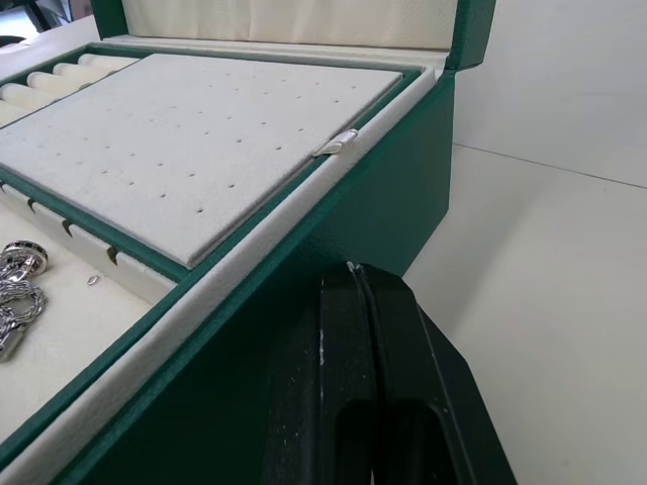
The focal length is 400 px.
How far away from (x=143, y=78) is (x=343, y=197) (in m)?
0.14

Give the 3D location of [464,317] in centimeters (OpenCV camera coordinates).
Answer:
(4.5, 2.4, 12.7)

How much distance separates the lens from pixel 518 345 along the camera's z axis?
11.7cm

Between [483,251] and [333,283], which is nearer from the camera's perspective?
[333,283]

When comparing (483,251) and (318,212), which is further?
(483,251)

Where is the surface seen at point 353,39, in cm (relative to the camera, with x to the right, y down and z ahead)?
(1.1, -8.0, 15.3)

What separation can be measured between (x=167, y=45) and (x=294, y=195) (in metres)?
0.17

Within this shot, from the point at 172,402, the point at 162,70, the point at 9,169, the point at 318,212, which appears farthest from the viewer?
the point at 162,70

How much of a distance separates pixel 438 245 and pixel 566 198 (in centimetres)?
5.7

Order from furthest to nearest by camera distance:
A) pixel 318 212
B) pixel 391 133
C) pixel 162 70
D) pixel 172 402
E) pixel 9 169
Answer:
pixel 162 70, pixel 9 169, pixel 391 133, pixel 318 212, pixel 172 402

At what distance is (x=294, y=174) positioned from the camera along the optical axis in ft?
0.32

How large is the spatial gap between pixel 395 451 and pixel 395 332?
0.02 metres

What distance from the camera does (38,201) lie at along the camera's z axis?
0.11 meters

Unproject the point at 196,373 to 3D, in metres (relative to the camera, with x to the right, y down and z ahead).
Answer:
(-0.022, 0.023, 0.069)

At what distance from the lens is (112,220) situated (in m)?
0.10

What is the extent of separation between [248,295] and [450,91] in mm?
98

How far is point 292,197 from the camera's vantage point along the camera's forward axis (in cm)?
8.7

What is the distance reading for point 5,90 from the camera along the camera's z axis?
0.19 m

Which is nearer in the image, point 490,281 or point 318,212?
point 318,212

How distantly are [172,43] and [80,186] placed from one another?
0.420 ft

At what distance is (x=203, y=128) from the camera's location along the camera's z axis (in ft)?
0.41

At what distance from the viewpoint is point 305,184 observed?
90 mm

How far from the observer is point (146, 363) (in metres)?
0.07
